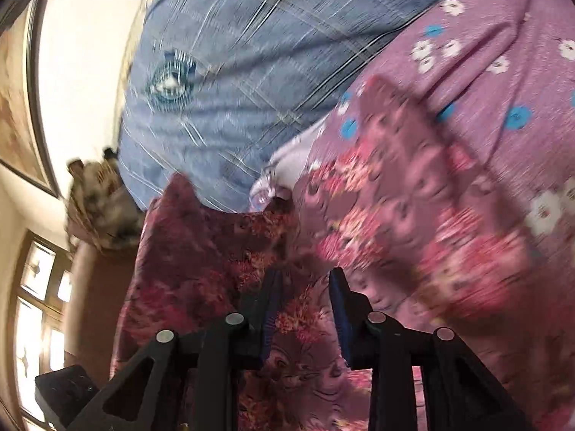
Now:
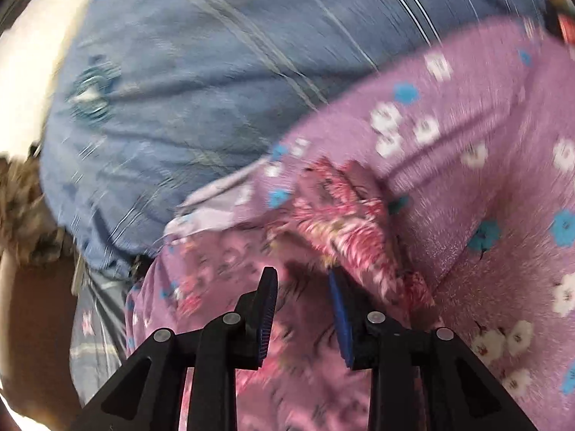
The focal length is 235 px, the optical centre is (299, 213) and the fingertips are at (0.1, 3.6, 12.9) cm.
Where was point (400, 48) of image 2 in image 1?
[422, 2]
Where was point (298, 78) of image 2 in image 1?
[350, 39]
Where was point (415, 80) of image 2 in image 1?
[439, 19]
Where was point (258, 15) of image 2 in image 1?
out of view
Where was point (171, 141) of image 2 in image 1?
[252, 108]
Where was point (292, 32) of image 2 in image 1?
[337, 5]
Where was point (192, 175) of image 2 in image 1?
[275, 135]
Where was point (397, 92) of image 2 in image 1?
[427, 31]
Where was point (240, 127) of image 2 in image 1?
[310, 86]
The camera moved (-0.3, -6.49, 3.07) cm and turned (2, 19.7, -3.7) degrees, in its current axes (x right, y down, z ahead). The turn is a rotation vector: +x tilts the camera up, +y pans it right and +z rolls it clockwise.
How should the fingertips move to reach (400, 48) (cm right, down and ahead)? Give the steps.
Same point in image 1: (422, 2)
Lens distortion: too large to triangulate
Depth: about 17.6 cm
Right of the camera: about 10.1 cm
Down from the camera: about -16.5 cm
From the fingertips = (right, down, depth) - fingertips = (10.1, -16.5, 17.6) - (0.1, 3.6, 12.9) = (10.0, -20.1, 4.7) cm
Would the fingertips close on that exact spot? no
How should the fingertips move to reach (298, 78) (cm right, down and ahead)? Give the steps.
Same point in image 1: (350, 39)
Lens distortion: too large to triangulate
Depth: about 21.1 cm
Right of the camera: about -0.1 cm
Down from the camera: about -13.8 cm
From the fingertips = (right, down, depth) - fingertips = (-0.1, -13.8, 21.1) - (0.1, 3.6, 12.9) = (-0.2, -17.4, 8.2) cm
Would the fingertips close on that exact spot? no
